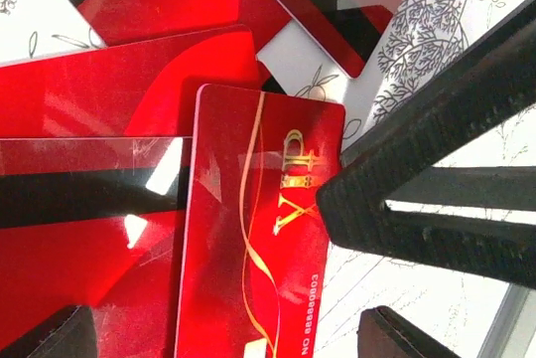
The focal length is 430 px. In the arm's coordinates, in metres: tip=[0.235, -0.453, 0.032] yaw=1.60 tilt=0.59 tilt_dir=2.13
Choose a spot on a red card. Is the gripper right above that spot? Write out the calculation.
Red card: at (263, 163)
Where the gripper would land: (189, 294)
Error right in the image: about 0.022 m
Error up in the image: about 0.033 m
Image right, in the arm's axes = (cos(yaw), sin(yaw)) = (cos(1.60), sin(1.60)) = (-0.029, 1.000)
Image up, in the arm's axes = (-sin(yaw), cos(yaw)) = (-1.000, -0.029)
Move = error right * image right + error up * image up = 0.022 * (-0.029, 1.000) + 0.033 * (-1.000, -0.029) = (-0.034, 0.021) m
New position = tip + move = (0.235, -0.453) + (-0.034, 0.021) = (0.201, -0.432) m
Distance to move = sqrt((-0.034)^2 + 0.021^2) = 0.040 m
Lined up (within 0.02 m)? 0.040 >= 0.02, so no
